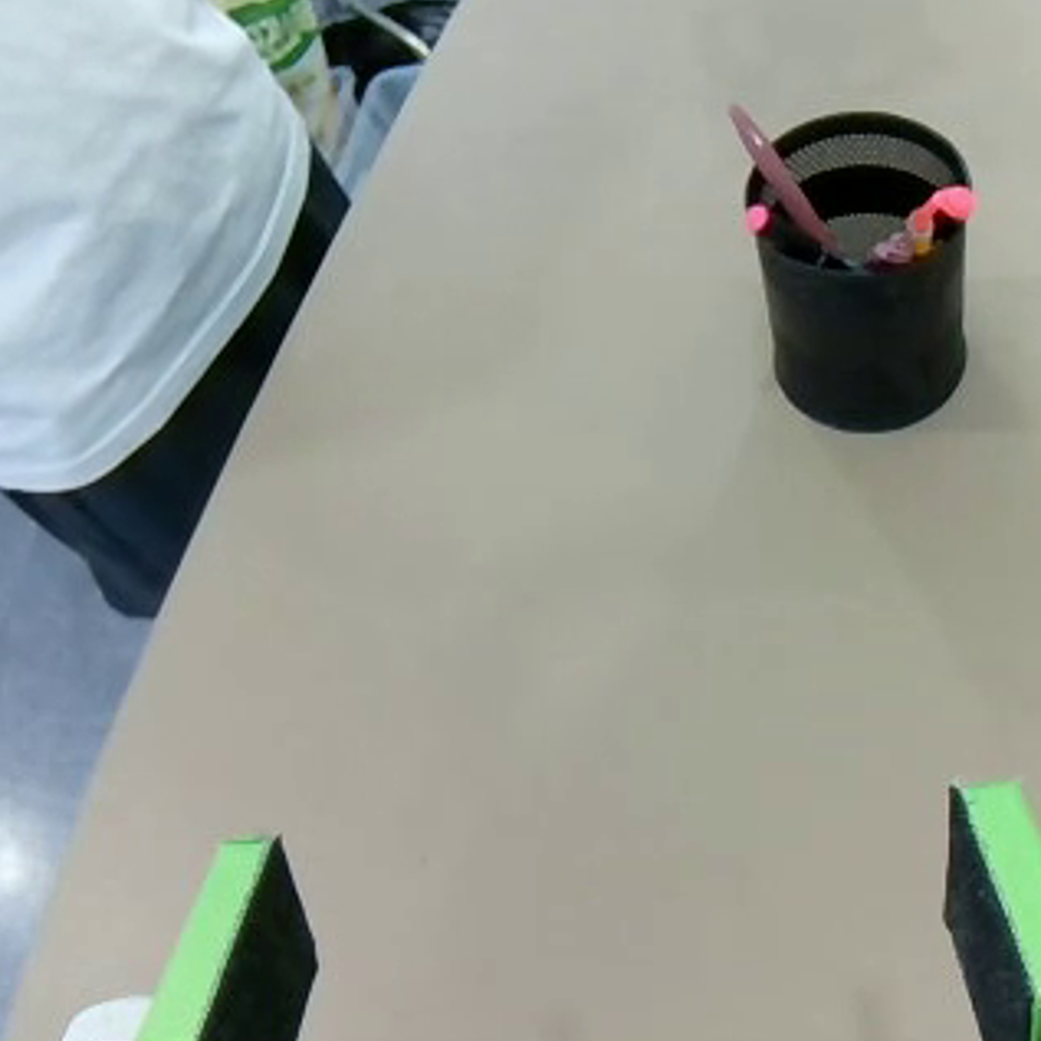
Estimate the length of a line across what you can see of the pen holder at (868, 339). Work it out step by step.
True size ≈ 12.6 cm
Edge pixels: (856, 429), (867, 114)
Size in pixels = √((867 − 856)² + (429 − 114)²) = 315 px
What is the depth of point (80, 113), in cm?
53.6
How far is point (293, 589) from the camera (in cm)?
50.6
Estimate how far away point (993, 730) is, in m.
0.410
